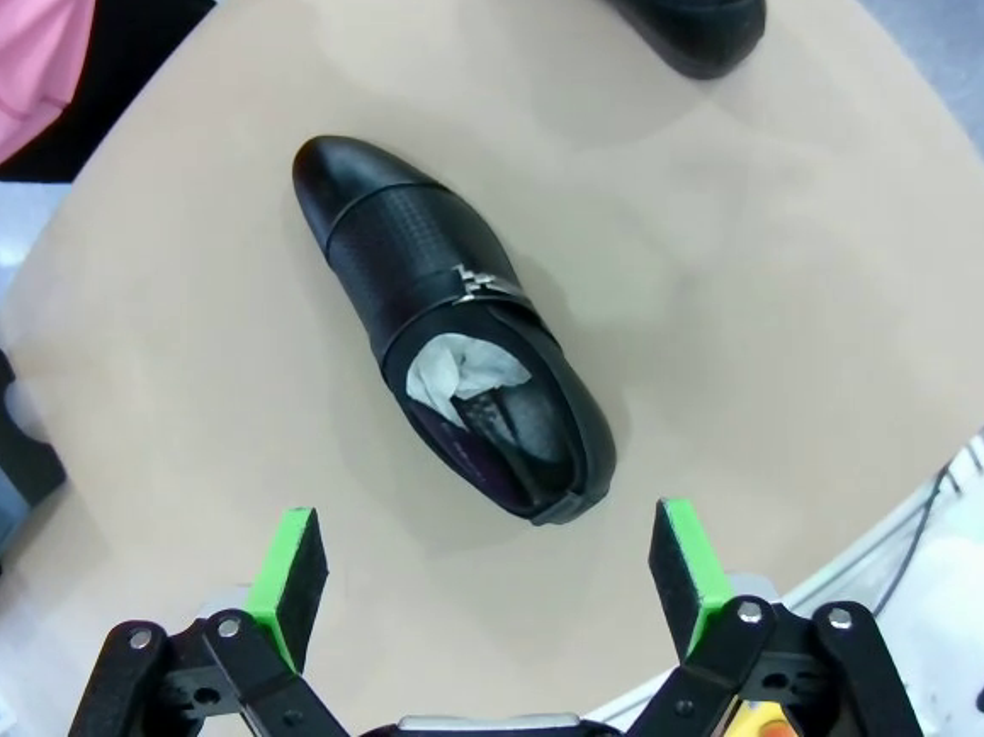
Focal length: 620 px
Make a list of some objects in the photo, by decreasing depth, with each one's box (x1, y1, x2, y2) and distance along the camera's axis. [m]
white tissue paper: [406, 333, 530, 428], 0.298 m
black leather shoe: [292, 136, 615, 525], 0.286 m

